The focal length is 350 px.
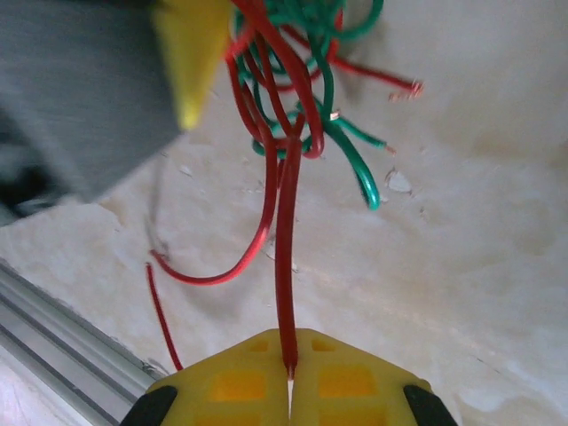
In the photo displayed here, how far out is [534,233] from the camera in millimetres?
110

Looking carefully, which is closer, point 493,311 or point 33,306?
point 493,311

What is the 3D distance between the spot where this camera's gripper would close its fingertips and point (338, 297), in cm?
5.5

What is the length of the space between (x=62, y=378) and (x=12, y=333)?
0.066m

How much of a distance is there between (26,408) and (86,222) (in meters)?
0.198

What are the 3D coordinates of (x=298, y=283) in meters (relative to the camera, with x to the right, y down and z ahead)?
(0.006, 0.029, 0.152)

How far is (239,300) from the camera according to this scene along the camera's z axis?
0.168 m

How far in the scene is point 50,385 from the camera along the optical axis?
26.6 centimetres

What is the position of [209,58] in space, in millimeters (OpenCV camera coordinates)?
(-18, -38, 83)

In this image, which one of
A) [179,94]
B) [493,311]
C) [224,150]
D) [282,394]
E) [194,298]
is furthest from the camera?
[194,298]

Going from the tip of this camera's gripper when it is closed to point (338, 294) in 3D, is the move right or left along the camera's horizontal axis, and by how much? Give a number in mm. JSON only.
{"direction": "right", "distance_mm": 22}

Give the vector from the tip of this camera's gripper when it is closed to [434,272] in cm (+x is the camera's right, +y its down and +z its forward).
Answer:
(5.3, -1.5, 3.2)

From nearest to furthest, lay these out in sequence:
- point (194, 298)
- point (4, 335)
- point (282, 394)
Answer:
point (282, 394)
point (194, 298)
point (4, 335)

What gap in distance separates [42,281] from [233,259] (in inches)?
6.79

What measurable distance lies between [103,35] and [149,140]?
0.101 ft

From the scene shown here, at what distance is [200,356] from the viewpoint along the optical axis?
0.186 metres

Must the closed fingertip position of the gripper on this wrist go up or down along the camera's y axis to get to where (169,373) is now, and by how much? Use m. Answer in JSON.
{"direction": "down", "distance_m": 0.055}

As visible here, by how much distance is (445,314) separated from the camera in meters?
0.126

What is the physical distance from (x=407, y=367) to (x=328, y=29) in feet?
0.424

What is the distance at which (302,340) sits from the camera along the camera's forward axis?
0.270 ft

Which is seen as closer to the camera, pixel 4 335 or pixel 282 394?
pixel 282 394

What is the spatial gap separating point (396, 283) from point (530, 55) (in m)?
0.085

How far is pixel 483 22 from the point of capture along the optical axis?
10.8 cm

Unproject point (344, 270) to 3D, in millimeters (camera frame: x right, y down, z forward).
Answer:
(24, 22, 141)

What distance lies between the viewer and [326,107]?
0.392 feet

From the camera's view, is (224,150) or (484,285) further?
(224,150)

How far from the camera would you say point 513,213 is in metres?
0.112
